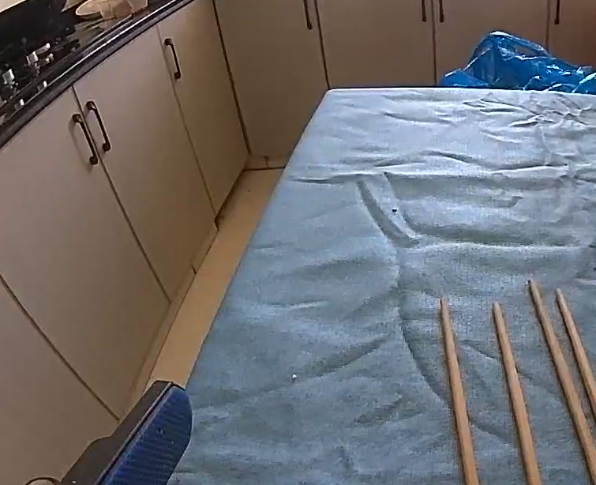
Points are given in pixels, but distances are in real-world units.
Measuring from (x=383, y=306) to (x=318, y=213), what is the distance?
0.435ft

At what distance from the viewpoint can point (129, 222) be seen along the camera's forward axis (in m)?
1.19

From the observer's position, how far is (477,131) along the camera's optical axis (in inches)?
20.75

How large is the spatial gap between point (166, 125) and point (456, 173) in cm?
104.8

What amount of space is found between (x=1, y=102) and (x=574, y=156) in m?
1.07

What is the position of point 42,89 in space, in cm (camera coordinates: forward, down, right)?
(87.4, -30.6, -54.6)

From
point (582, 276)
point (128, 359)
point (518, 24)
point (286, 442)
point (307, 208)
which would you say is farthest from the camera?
point (518, 24)

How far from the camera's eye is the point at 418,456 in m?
0.27

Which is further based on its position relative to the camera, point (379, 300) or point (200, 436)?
point (379, 300)

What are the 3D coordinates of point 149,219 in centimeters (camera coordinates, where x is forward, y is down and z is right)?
(127.7, -6.0, -40.6)

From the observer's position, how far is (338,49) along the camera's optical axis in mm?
1510

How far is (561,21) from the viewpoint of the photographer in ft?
4.01

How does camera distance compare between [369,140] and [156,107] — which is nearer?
[369,140]

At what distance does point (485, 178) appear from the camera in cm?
45.7

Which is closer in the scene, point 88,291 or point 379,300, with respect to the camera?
point 379,300

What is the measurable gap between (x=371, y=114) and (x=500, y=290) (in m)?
0.33

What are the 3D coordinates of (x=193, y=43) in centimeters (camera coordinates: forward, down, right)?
(141.8, -61.4, -34.9)

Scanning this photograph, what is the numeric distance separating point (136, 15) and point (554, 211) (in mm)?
1213

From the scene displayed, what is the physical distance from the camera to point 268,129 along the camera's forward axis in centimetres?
180.7

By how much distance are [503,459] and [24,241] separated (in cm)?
89.5

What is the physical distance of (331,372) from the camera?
32.8 centimetres

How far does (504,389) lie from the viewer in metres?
0.29

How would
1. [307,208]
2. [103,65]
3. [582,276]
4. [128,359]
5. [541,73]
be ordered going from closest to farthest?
[582,276], [307,208], [541,73], [103,65], [128,359]
